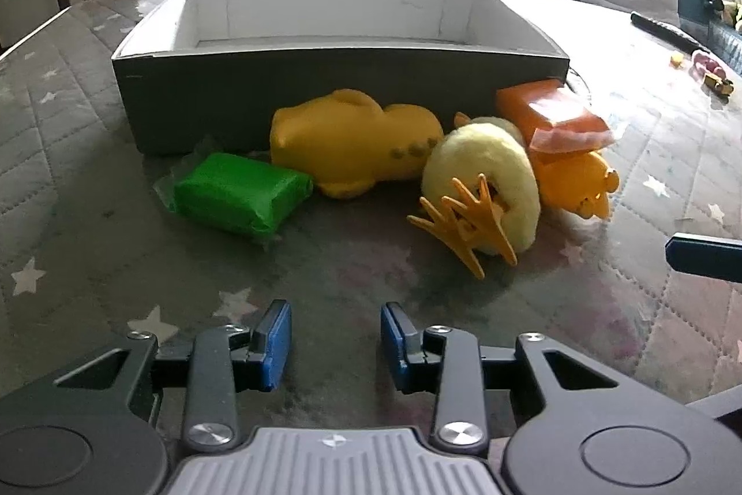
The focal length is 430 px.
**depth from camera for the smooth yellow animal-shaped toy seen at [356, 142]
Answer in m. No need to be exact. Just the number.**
0.21

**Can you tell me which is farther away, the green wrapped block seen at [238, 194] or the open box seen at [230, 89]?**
open box

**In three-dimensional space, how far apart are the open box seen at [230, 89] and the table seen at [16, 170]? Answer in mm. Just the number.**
190

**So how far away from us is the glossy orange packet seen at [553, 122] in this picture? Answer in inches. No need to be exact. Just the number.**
8

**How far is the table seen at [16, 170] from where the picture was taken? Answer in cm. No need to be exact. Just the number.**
26

